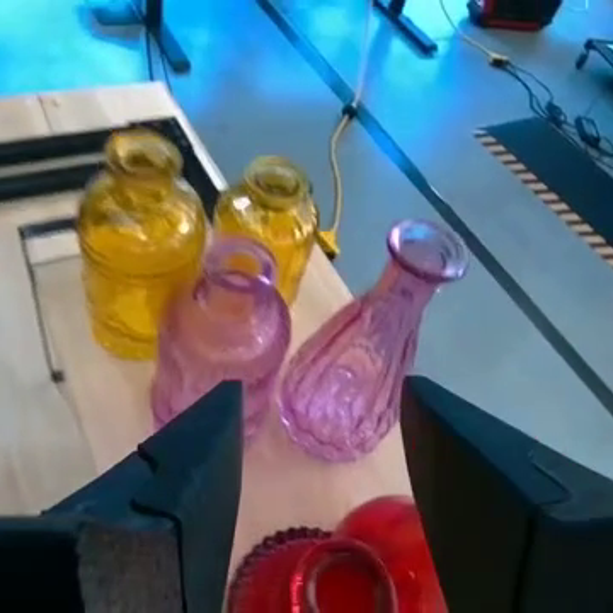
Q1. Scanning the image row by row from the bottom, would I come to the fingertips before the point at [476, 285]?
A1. yes

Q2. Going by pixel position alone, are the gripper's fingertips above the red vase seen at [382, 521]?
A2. yes

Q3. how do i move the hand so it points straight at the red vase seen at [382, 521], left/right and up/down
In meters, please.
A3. right by 0.038 m / down by 0.123 m

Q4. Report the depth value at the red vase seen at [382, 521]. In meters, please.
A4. 0.249 m

